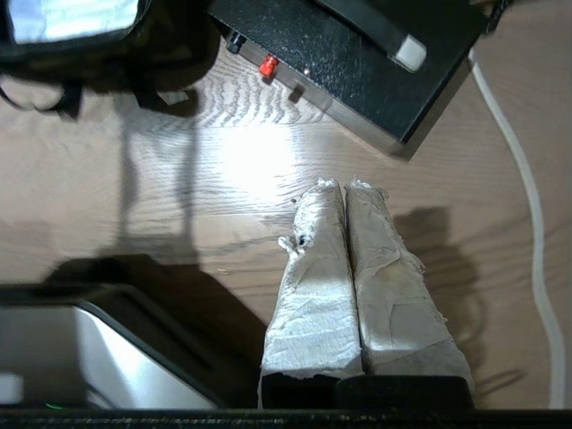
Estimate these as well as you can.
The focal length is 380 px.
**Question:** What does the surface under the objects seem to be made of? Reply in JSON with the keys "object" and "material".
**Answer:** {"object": "surface under the objects", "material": "wood or wood-look laminate"}

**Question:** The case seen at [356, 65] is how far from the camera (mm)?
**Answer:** 422

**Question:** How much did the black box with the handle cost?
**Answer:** I can't tell from the picture what the black box cost.

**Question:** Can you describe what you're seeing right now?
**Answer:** I'm looking down past my two gripper fingers, wrapped in worn whitish tape, at a wood-grain surface with a black box that has a handle and a red and a black terminal, a white cable on the right, and other dark objects along the left side.

